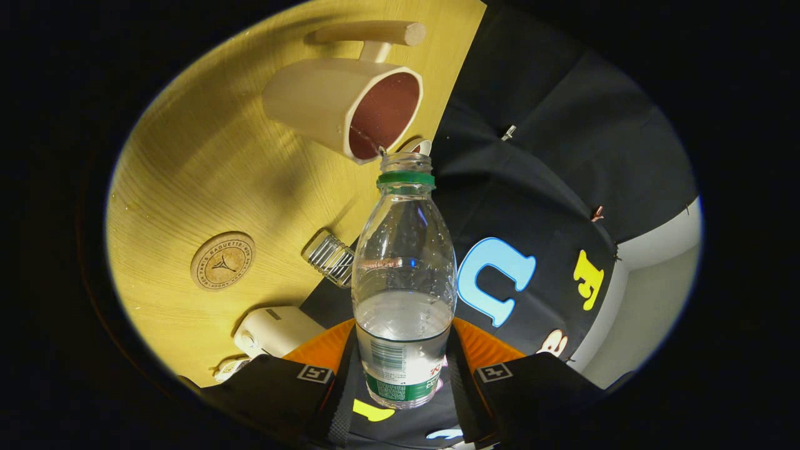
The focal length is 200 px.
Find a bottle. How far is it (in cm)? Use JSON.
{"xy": [404, 264], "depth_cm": 9.6}
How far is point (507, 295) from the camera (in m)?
0.701
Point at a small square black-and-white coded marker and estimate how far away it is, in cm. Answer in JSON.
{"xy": [312, 374], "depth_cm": 5.9}
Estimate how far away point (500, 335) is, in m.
0.645
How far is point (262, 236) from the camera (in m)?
0.240
